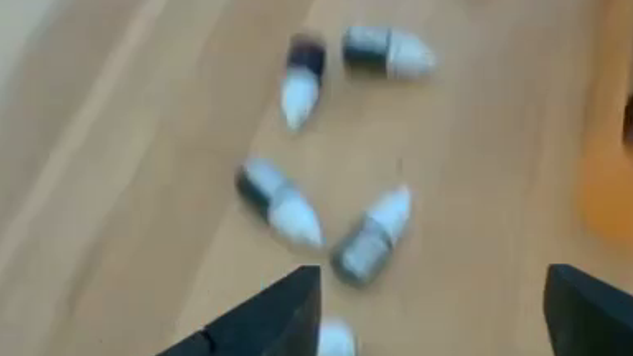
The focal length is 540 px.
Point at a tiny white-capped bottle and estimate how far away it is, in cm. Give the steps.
Location: (269, 192)
Edges: (242, 166), (321, 245)
Size in the image = √((321 − 242)² + (245 − 166)²) = 112 px
Real size ≈ 5.1 cm
Depth = focal length × real size / size in the image = 540 × 5.1 / 112 = 24.6 cm
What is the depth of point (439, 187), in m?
0.258
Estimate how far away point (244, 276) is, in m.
0.236
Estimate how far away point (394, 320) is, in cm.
23.0
